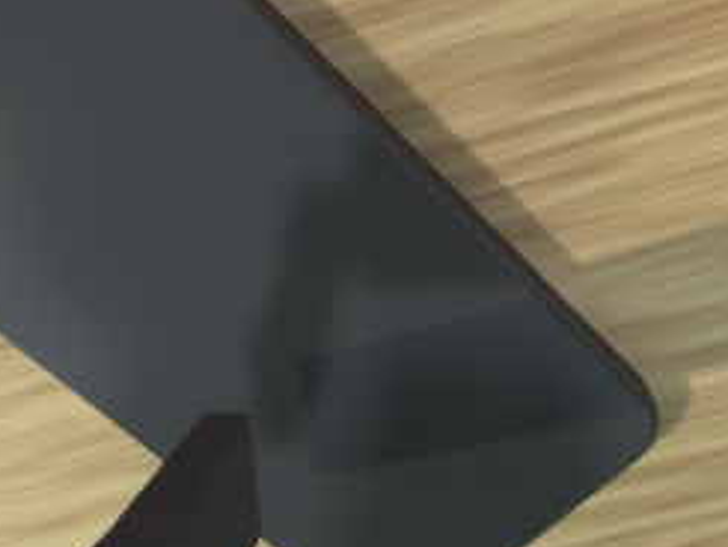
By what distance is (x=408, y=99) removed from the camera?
12.3 cm

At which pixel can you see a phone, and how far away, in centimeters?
(176, 197), 12.7 centimeters

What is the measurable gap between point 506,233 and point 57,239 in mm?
76

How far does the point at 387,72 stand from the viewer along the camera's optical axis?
0.121 metres

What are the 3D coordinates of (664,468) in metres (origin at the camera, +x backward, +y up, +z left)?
(-0.143, -0.040, -0.061)

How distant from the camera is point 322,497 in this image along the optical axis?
5.74 inches

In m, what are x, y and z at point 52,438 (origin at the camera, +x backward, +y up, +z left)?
(-0.159, -0.031, 0.059)

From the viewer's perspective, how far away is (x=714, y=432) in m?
0.138

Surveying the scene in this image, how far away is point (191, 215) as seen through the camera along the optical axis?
0.419 feet

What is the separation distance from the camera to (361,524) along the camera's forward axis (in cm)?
14.7

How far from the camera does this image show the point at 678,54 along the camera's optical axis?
112 millimetres

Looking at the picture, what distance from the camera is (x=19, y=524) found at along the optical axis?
0.552 ft
